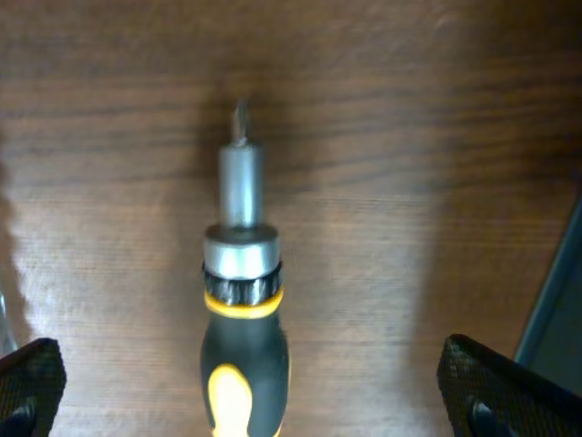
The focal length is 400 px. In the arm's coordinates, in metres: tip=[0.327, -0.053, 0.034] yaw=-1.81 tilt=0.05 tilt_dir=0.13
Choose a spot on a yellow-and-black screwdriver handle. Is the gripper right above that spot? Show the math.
Yellow-and-black screwdriver handle: pixel (246, 365)
Where the gripper would land: (252, 306)
Offset right in the image: about -0.002 m
Offset up in the image: about -0.019 m
Image right, in the arm's axes = (cos(yaw), sin(yaw)) = (cos(-1.81), sin(-1.81)) = (-0.237, -0.972)
Image up, in the arm's axes = (-sin(yaw), cos(yaw)) = (0.972, -0.237)
Move = offset right * image right + offset up * image up = -0.002 * (-0.237, -0.972) + (-0.019) * (0.972, -0.237) = (-0.018, 0.006) m
Goal = tip + move = (0.327, -0.053) + (-0.018, 0.006) = (0.309, -0.047) m
Length of the move = sqrt((-0.018)^2 + 0.006^2) = 0.019 m
Lined up (within 0.02 m)? 0.019 < 0.02, so yes
